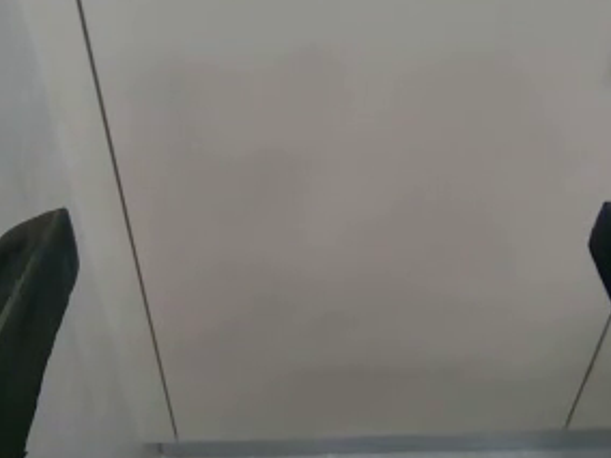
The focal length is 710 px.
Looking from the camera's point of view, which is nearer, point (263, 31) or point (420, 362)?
point (263, 31)

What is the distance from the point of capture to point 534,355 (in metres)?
0.64

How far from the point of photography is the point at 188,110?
0.44 metres

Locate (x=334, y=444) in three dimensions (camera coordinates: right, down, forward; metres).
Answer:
(0.031, 0.238, 0.765)

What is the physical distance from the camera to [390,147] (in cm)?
47.1

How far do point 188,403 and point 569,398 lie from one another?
1.208 feet

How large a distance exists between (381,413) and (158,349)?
0.23 meters

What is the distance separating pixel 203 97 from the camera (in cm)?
43.3

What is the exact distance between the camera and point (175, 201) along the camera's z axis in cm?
48.1

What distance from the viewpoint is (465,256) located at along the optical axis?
1.788 feet

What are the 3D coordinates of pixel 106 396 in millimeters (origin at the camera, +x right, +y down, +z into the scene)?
(-159, 134, 548)

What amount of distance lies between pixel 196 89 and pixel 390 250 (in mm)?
195

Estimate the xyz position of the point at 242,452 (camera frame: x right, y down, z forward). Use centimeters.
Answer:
(-7.0, 24.7, 75.9)

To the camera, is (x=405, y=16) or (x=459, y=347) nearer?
(x=405, y=16)

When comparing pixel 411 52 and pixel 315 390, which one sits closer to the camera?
pixel 411 52

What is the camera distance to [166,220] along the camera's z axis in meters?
0.49

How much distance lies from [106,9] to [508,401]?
509 millimetres

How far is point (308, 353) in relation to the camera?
1.981ft

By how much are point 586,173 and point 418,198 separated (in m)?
0.12

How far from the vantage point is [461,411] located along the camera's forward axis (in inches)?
26.83

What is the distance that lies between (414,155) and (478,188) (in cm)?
5.8
